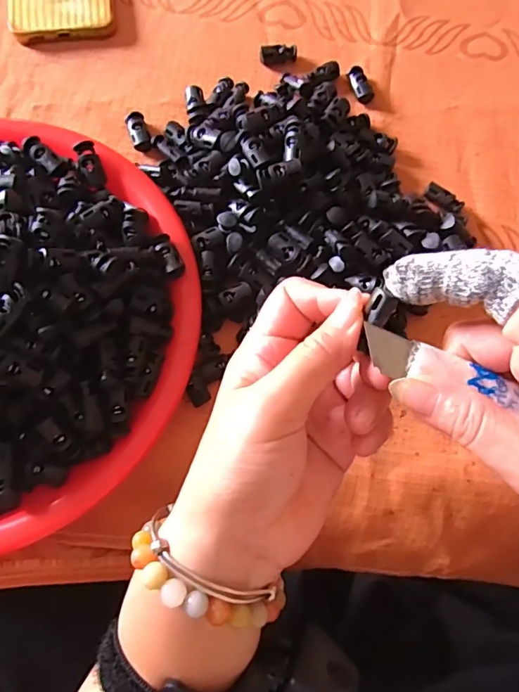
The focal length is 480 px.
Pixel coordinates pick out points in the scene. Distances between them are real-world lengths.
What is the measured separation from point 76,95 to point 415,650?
457mm

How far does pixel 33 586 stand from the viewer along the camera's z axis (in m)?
0.255

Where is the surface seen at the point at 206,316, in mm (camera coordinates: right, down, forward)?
(-32, -17, 285)

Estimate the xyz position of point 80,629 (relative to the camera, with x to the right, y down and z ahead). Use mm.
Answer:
(-98, 155, 261)

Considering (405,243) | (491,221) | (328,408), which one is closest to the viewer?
(328,408)

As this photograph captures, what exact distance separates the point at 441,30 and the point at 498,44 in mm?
46

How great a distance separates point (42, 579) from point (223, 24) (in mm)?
403

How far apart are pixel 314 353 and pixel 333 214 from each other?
0.140 meters

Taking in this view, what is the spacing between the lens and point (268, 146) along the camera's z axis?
0.304 metres

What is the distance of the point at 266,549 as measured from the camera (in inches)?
7.65

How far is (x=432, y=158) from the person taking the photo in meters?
0.342

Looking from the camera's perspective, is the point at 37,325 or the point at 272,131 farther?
the point at 272,131

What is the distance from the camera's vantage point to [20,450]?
24.6 centimetres

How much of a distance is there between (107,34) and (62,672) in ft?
1.395

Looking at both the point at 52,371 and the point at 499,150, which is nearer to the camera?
the point at 52,371

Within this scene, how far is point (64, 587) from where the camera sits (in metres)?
0.262

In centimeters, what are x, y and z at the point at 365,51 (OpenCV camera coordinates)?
(8.1, -22.5, 36.6)

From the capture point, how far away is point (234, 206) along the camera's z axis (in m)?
0.302

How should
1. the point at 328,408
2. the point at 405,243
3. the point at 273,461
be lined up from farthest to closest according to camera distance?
the point at 405,243 > the point at 328,408 > the point at 273,461

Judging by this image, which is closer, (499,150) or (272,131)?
(272,131)

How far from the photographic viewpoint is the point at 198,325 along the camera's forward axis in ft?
0.908

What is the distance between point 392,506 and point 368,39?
34.3 centimetres

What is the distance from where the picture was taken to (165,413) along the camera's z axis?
0.866 feet
